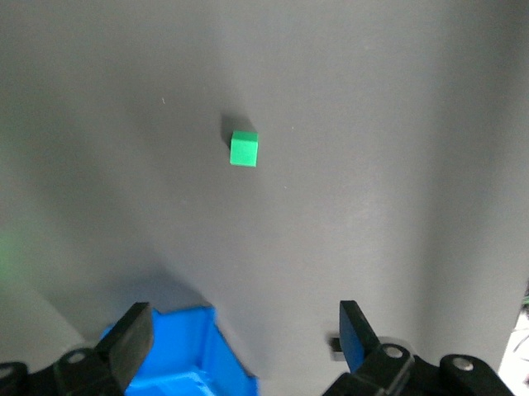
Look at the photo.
Q: From the jaws, how far left or right is the green cube at [245, 142], in m?
A: left 0.019
Q: In the gripper's frame, what's the up/down move from the current aim to the green cube at [245, 142], in m?
A: up 0.117
